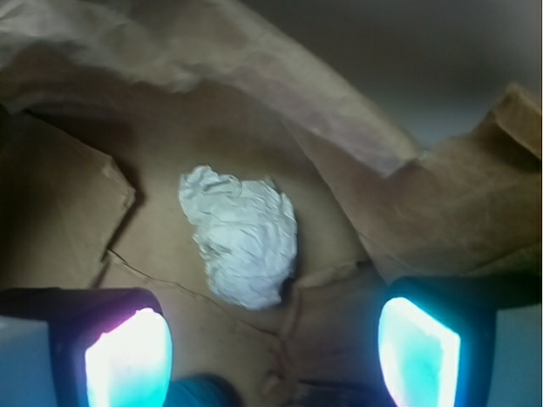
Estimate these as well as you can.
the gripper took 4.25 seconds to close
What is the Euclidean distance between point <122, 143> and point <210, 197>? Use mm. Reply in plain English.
Measured point to point, point <122, 143> and point <210, 197> are 76 mm apart.

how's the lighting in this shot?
it's pretty dim overall, with bright glowing patches on the gripper fingers.

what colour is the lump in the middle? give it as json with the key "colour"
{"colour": "white"}

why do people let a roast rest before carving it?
resting helps the meat hold on to its juices when it's cut.

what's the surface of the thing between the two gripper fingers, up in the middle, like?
it's crumpled and covered in wrinkles.

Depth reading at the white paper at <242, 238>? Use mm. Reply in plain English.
The distance from the camera to the white paper at <242, 238> is 100 mm.

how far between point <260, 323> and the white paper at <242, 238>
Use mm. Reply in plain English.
As the crow flies, point <260, 323> to the white paper at <242, 238> is 61 mm.

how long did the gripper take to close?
4.25 seconds

